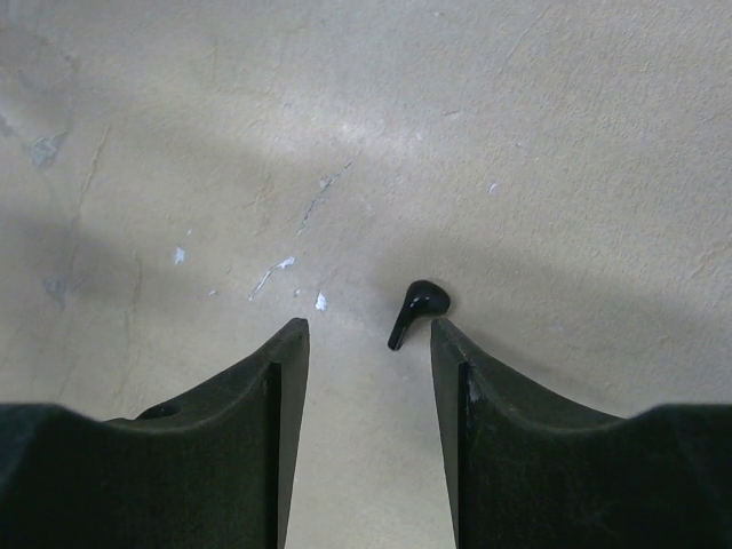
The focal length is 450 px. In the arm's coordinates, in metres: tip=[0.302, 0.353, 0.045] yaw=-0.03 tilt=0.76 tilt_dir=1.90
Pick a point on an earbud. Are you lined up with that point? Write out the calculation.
Earbud: pixel (426, 300)
Going straight down, the gripper lands at: (394, 307)
Gap right in the picture ~ 0.015 m
Gap up in the picture ~ 0.005 m
Picture right, in the arm's axes = (cos(yaw), sin(yaw)) = (cos(-0.03), sin(-0.03)) = (1.000, -0.030)
Picture up, in the arm's axes = (-sin(yaw), cos(yaw)) = (0.030, 1.000)
Move = gap right * picture right + gap up * picture up = 0.015 * (1.000, -0.030) + 0.005 * (0.030, 1.000) = (0.015, 0.005) m
Goal = tip + move = (0.302, 0.353) + (0.015, 0.005) = (0.317, 0.358) m
Distance to move = sqrt(0.015**2 + 0.005**2) = 0.016 m
Lined up (within 0.02 m)? 0.016 < 0.02, so yes
